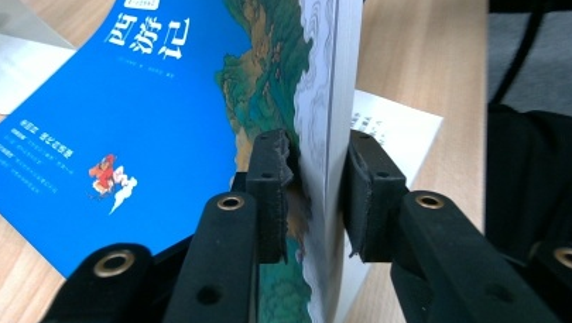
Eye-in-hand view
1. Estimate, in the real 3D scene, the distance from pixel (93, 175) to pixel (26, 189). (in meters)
0.046 meters or so.
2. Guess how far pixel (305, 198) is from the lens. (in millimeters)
It's roughly 96 millimeters from the lens.
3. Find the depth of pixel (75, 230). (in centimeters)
It's about 17.8 centimeters away.
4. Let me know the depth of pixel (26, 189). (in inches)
Around 7.7 inches.
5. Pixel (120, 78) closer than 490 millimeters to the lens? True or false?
True.
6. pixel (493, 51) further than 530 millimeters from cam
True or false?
True.
